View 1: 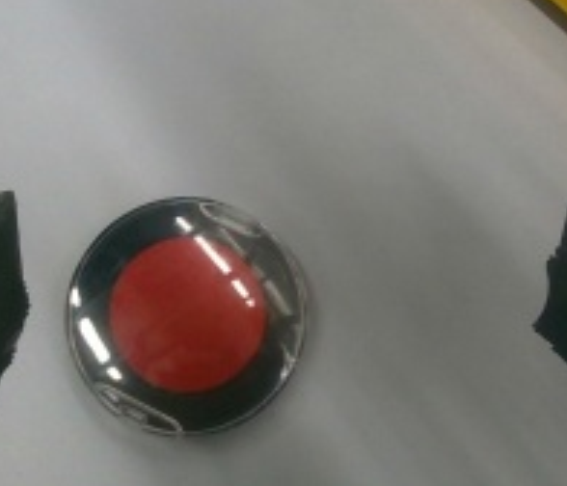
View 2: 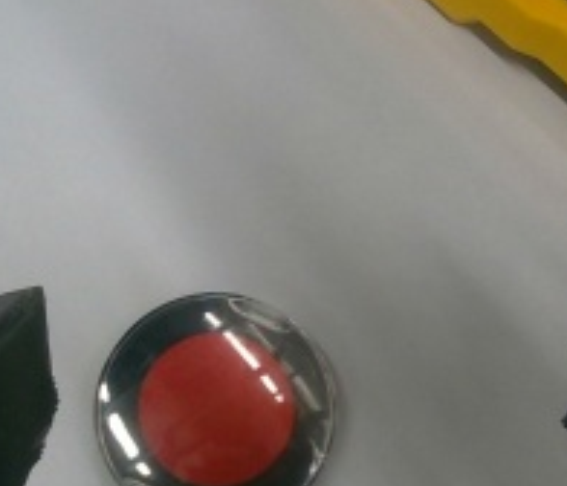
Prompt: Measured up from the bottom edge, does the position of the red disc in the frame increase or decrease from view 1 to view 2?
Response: decrease

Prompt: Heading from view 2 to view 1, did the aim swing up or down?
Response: down

